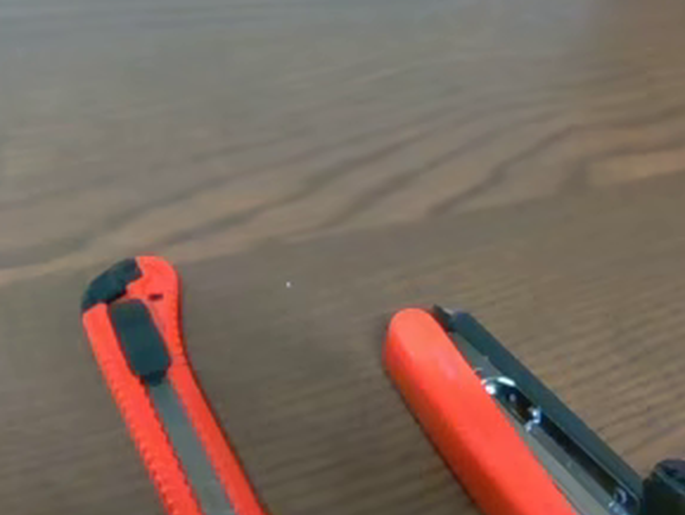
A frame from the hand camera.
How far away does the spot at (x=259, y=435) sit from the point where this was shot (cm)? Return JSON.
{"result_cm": 24.2}

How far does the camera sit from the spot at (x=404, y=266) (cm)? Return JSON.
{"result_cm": 30.5}

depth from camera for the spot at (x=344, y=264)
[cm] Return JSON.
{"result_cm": 30.3}

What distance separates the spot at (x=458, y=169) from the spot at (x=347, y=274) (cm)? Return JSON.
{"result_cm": 8.9}

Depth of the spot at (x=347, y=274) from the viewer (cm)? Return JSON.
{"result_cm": 29.8}

